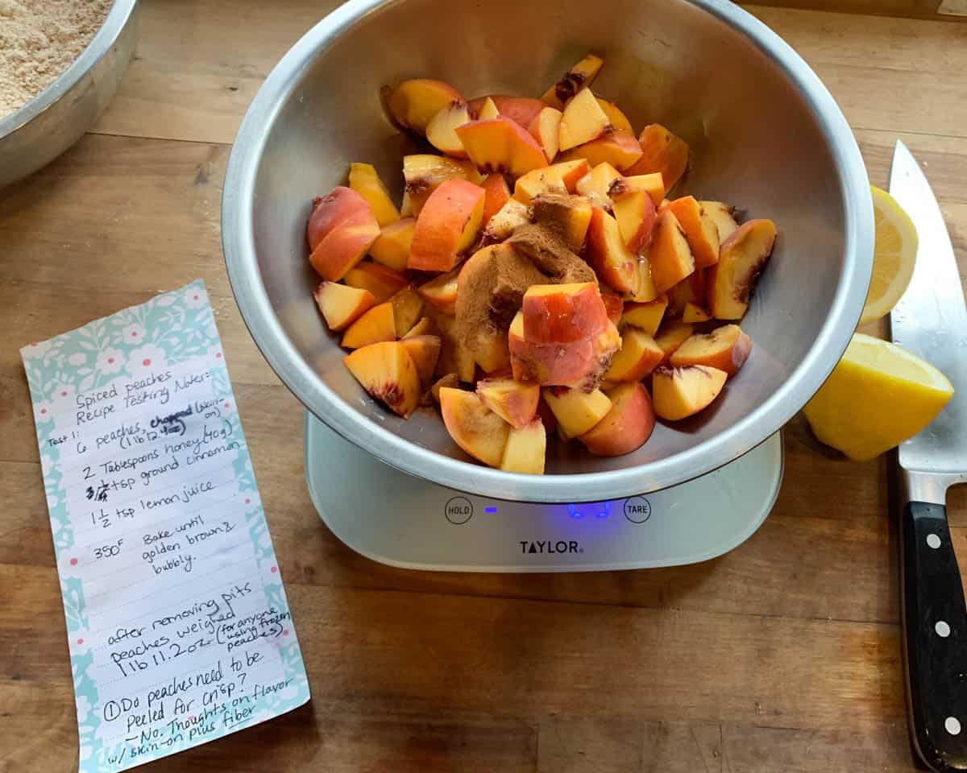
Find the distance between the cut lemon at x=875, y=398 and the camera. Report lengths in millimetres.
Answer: About 476 mm
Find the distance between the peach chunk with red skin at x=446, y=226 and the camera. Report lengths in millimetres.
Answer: About 451 mm
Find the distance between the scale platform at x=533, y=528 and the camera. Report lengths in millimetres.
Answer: About 486 mm
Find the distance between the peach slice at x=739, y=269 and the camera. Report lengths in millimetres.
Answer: About 469 mm
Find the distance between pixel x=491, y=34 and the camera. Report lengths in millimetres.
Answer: About 510 mm
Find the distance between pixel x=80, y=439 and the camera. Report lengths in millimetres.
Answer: About 516 mm
